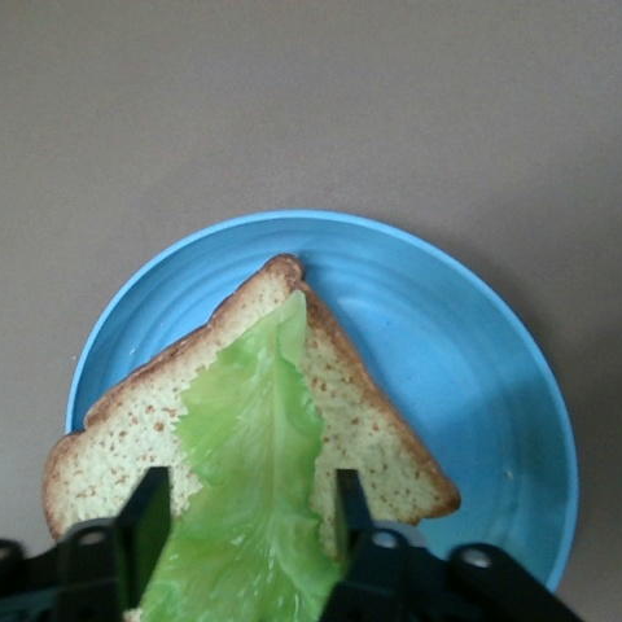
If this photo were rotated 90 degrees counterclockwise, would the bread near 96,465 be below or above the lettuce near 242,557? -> Below
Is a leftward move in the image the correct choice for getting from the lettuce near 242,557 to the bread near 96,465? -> Yes
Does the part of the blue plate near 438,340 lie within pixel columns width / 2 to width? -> Yes
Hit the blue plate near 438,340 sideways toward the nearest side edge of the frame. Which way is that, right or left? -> Right
